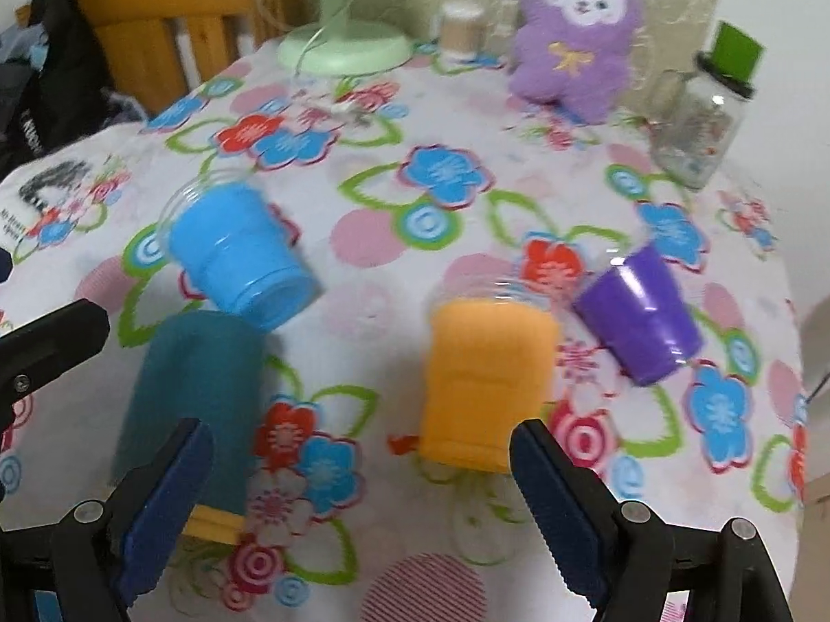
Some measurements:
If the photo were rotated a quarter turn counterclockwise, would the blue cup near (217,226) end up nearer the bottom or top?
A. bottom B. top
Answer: A
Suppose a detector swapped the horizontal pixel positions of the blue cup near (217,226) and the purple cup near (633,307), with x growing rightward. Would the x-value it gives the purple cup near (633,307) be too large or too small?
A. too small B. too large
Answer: A
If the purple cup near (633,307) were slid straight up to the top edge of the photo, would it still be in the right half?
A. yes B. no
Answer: A
